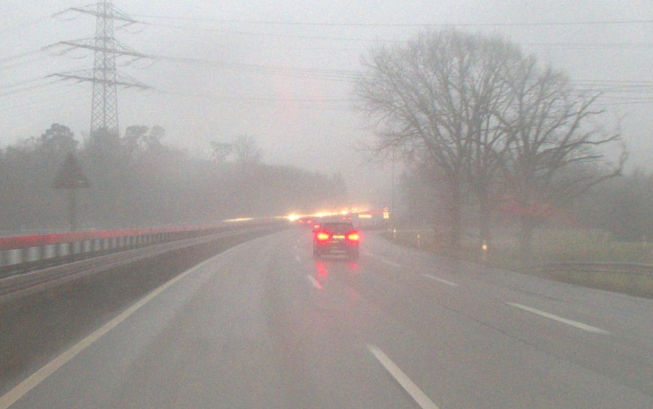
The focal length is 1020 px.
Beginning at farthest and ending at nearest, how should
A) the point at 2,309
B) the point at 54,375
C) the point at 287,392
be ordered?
the point at 2,309, the point at 54,375, the point at 287,392

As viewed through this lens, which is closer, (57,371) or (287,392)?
(287,392)

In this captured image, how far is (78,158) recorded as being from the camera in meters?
22.1

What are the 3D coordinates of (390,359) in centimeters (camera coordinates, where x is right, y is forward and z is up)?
(72, 1179, -169)

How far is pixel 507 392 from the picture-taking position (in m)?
9.95

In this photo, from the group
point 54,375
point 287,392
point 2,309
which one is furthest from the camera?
point 2,309

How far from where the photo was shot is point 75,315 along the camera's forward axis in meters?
16.1

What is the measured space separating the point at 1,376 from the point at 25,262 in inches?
259

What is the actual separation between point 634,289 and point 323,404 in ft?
66.6

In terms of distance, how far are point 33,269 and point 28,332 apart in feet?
10.6

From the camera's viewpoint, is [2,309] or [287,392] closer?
[287,392]

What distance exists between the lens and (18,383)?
9298 millimetres

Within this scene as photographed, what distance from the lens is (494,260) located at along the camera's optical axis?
157ft

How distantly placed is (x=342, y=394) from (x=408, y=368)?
6.03ft

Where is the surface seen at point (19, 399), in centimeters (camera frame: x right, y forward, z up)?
(-265, 867, -160)

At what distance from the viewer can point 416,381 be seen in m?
10.4

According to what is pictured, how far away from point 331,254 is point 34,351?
31772 millimetres

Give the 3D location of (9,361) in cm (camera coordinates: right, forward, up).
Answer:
(-337, 1067, -158)

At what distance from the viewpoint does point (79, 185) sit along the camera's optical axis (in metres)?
22.1

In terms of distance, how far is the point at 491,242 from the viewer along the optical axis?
158 ft

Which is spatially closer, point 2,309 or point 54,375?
point 54,375

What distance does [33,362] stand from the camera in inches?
429

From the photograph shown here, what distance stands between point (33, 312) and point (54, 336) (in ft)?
5.51
